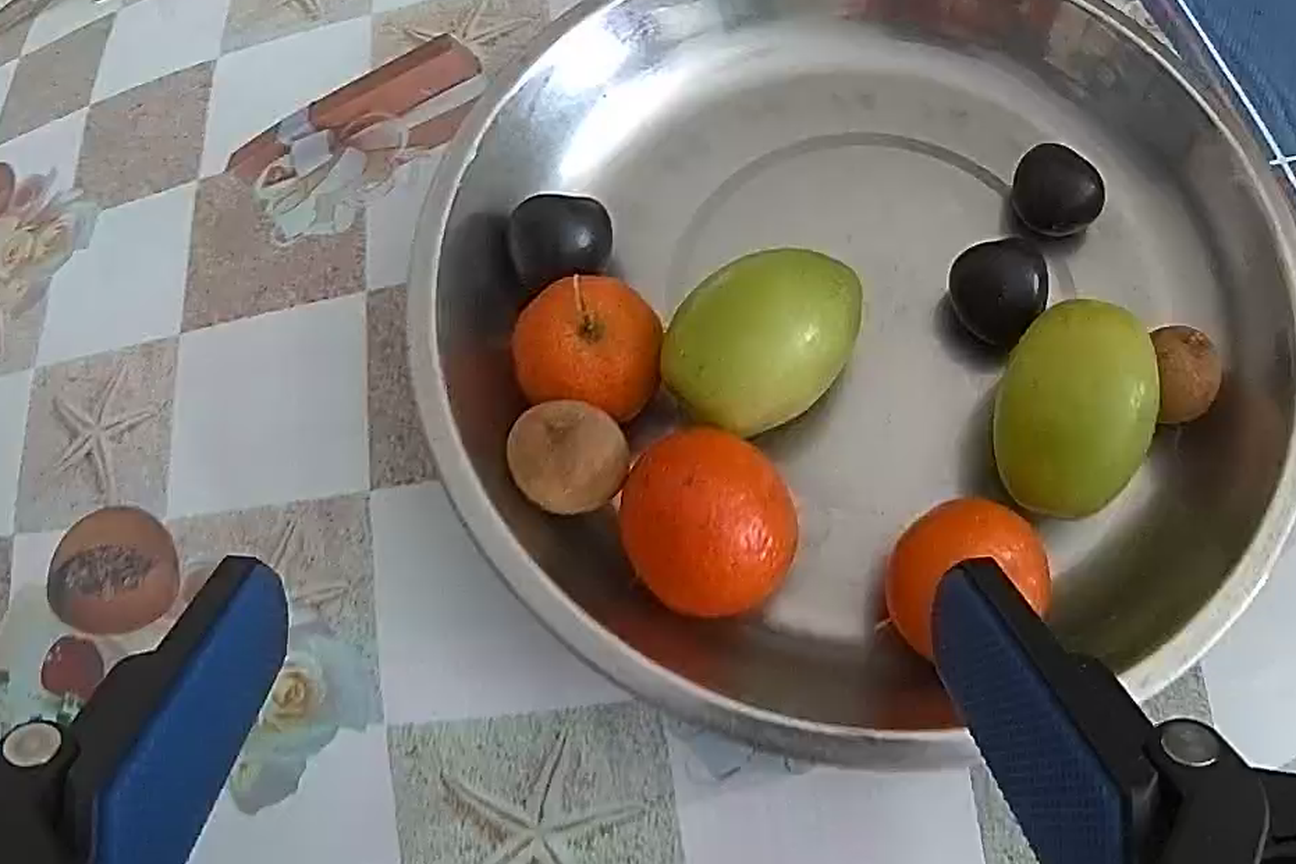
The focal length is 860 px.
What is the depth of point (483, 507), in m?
0.175
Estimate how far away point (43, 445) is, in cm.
23.8
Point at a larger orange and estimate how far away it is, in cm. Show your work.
Pixel: (712, 528)
Edge pixels: (654, 444), (759, 602)
Apparent span = sqrt((759 - 654)^2 + (602 - 444)^2) = 190 px
True span: about 3.9 cm
Distance from the camera = focal length * true span / apparent span = 860 * 3.9 / 190 = 17.7 cm
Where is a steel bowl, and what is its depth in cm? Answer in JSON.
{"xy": [851, 93], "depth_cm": 25.1}
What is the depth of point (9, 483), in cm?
23.3
